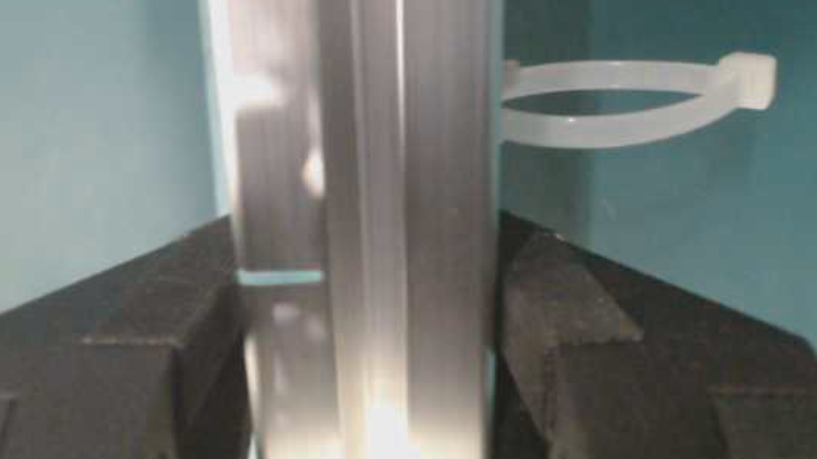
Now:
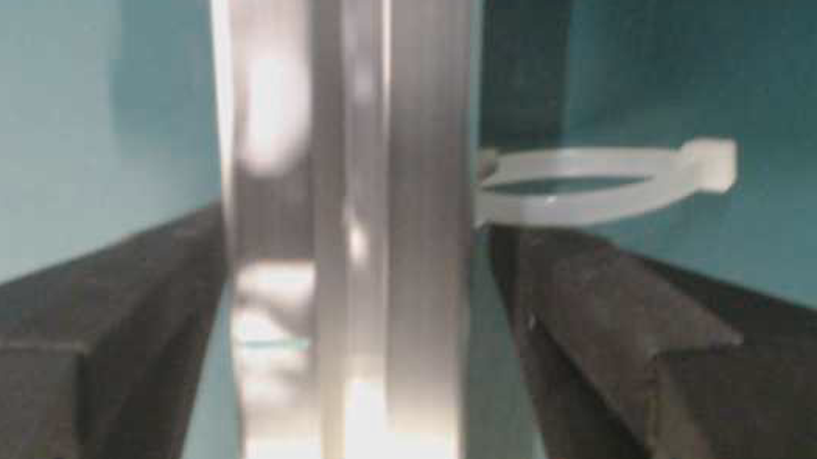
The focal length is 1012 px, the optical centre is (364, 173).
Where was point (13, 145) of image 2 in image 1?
[18, 14]
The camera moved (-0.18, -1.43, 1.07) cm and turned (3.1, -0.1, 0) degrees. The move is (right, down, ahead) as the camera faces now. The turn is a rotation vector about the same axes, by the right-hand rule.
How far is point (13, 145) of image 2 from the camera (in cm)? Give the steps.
In image 1: (18, 14)
Lens distortion: small
With the camera's turn undone = (18, 14) rotated by (-3.1, 0.1, 0) degrees = (22, 70)
Disparity in y = 70 − 145 = -75 px
Pixels from centre = 70 − 173 = -103 px
Depth = (focal length × move down − pixels from centre × move ahead) / disparity = (1012 × (-1.43) − (-103) × 1.07) / (-75) = (-1447.16 − (-110.21)) / (-75) = -1336.95 / (-75) = 17.8 cm
